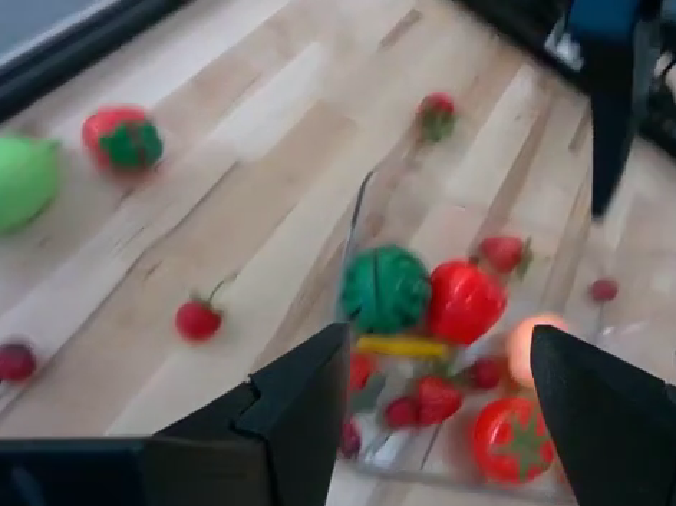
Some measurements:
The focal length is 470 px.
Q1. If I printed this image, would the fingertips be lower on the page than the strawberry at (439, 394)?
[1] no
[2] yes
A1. [1]

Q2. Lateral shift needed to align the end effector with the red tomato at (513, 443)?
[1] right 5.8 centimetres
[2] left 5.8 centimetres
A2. [1]

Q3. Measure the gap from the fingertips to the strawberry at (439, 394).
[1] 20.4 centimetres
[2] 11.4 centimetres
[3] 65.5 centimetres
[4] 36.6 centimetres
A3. [1]

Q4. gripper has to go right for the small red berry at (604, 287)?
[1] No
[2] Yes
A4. [2]

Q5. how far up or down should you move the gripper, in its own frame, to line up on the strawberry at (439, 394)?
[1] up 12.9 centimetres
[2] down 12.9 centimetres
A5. [2]

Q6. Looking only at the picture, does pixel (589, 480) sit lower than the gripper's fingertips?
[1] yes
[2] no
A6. [1]

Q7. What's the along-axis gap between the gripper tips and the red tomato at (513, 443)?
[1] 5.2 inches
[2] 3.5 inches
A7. [1]

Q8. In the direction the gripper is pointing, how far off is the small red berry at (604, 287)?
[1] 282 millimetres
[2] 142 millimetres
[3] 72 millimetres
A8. [1]

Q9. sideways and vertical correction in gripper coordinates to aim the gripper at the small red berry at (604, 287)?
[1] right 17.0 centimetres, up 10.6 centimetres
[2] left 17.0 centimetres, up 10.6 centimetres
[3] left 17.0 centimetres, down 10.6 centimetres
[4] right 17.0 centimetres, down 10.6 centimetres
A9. [4]

